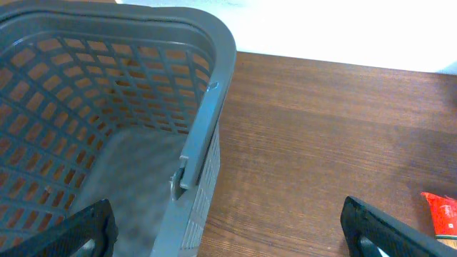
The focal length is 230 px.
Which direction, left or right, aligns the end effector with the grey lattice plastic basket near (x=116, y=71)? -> Left.
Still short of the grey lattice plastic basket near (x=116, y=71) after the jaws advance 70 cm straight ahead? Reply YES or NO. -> NO.
